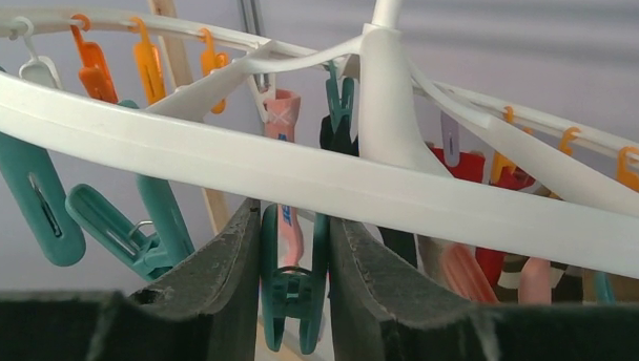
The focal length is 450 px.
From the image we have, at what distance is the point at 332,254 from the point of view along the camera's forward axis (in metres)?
0.120

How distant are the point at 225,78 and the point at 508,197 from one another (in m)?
0.169

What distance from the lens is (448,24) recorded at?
60.6 centimetres

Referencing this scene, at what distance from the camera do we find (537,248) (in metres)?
0.114

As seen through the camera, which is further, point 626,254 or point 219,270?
point 626,254

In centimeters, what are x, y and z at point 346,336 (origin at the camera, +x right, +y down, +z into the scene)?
(0.5, 3.3, 9.7)

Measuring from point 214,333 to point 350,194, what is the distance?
0.063 meters

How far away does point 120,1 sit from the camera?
68.6 cm

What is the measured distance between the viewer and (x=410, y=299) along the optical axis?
7.4 centimetres

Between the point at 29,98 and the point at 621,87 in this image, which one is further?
the point at 621,87

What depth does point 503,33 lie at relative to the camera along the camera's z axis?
1.846 ft

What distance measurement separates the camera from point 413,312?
67mm

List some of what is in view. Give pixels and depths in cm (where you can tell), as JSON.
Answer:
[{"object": "teal clip", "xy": [293, 287], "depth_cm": 13.3}, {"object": "hanger", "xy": [167, 140]}]

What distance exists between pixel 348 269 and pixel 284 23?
31.28 inches

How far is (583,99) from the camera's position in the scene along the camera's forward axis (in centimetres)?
53.3

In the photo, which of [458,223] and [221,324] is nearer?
[221,324]

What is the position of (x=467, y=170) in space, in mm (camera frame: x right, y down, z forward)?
(93, -7, 290)

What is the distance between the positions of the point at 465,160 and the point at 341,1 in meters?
0.501
